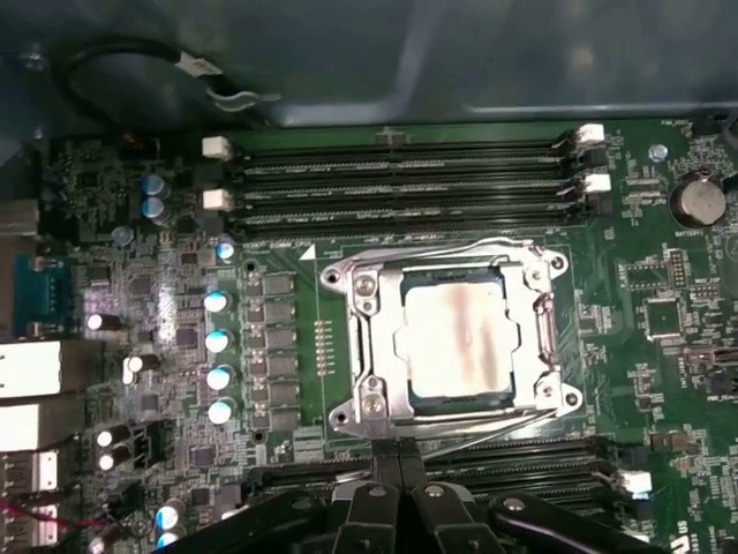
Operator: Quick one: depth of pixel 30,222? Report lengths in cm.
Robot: About 15.3 cm.
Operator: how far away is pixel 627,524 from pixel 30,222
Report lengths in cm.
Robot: 23.9 cm or so.
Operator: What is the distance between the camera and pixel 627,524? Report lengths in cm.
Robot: Around 16.8 cm.
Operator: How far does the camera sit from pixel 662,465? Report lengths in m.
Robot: The camera is 0.187 m from pixel 662,465.
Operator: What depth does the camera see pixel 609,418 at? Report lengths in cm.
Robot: I'd estimate 18.7 cm.
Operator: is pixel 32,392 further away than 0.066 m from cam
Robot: Yes
